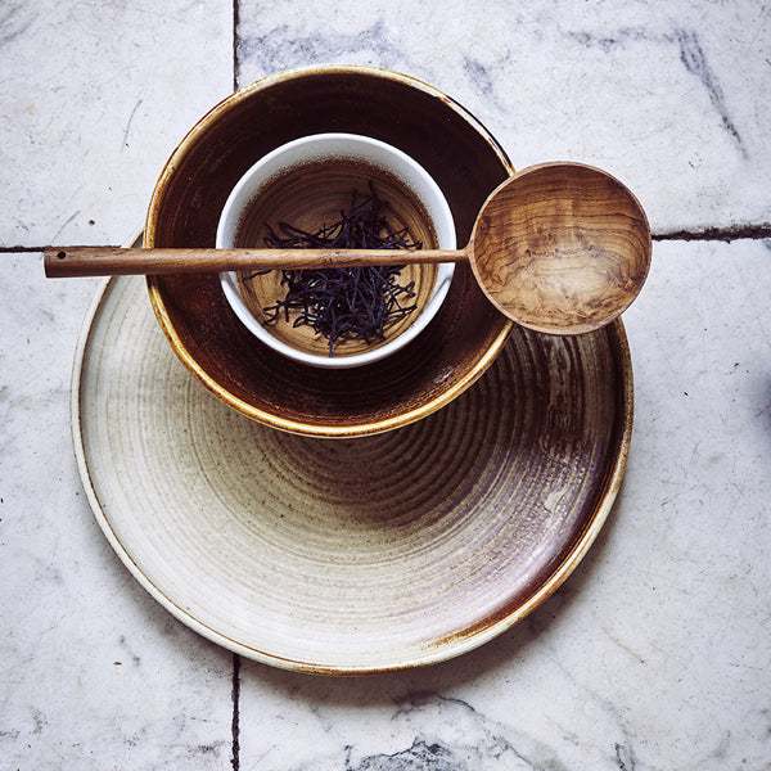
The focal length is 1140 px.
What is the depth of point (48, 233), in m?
0.644
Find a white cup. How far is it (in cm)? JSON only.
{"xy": [319, 154], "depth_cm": 55.1}
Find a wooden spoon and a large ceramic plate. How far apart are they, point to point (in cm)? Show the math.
Wooden spoon: pixel (512, 251), depth ≈ 53.4 cm
Large ceramic plate: pixel (347, 501), depth ≈ 58.1 cm
Gap in the image plane ≈ 14.5 cm
Depth gap = 58.1 - 53.4 = 4.7 cm
Total distance = √(gap in the image plane² + depth gap²) = √(14.5² + 4.7²) = 15.2 cm
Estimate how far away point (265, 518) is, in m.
0.579
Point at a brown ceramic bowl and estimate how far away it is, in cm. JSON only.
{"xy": [204, 296], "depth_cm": 54.5}
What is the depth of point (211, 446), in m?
0.578
